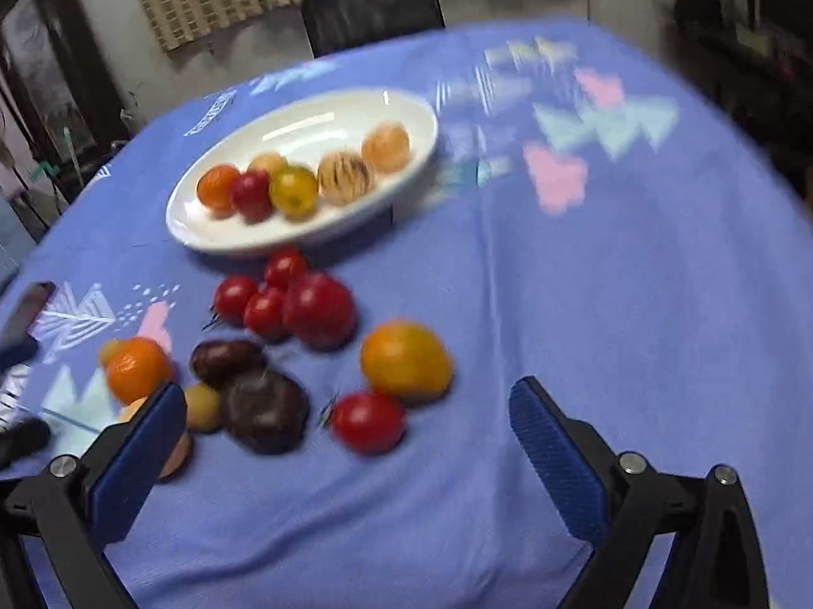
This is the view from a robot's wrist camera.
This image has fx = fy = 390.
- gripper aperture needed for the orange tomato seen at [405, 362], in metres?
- 0.044 m
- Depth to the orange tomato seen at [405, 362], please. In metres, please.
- 0.159 m
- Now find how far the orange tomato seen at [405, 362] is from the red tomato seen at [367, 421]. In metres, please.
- 0.030 m
